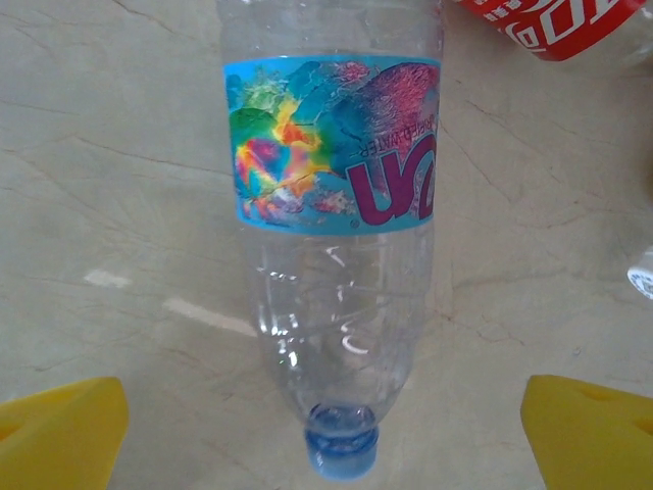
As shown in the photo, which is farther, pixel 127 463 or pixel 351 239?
pixel 127 463

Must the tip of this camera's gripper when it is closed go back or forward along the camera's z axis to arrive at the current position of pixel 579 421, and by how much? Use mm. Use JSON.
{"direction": "back", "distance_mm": 18}

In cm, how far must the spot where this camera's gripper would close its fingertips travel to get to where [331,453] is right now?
9.1

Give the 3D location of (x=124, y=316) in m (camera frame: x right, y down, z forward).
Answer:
(-0.088, 0.032, 0.180)

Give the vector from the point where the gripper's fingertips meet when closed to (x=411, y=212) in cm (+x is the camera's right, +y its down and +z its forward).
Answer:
(2.6, -4.5, 2.5)

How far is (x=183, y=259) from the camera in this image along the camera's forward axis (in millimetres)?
178

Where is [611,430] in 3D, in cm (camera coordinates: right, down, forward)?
(4.8, 3.1, 6.6)

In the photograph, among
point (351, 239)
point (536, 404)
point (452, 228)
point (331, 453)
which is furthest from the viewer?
point (452, 228)

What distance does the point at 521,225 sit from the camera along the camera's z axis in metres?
0.204

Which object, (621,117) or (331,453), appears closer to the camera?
(331,453)

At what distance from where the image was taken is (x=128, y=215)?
169 millimetres

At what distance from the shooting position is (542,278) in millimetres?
214

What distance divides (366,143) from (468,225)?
111 millimetres

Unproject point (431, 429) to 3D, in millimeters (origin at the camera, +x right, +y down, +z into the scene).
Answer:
(63, 104, 227)

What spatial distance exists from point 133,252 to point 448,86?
15.7 cm

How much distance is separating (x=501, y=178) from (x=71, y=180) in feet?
0.631

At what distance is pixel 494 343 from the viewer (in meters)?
0.219

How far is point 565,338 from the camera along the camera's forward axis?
22.8 centimetres

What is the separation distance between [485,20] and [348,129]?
11.7 centimetres

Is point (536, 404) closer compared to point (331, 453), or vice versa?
point (536, 404)

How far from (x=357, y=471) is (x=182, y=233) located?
12.7 cm

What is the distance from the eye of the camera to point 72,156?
6.27 inches

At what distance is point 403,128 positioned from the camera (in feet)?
0.359

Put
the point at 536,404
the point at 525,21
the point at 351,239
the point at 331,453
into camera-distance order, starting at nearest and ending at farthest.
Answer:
the point at 536,404, the point at 351,239, the point at 525,21, the point at 331,453

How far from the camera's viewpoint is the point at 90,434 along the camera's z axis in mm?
80

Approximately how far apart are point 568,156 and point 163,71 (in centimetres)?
19.2

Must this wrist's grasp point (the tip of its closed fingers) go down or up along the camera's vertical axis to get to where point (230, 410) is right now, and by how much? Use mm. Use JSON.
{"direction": "down", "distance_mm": 48}
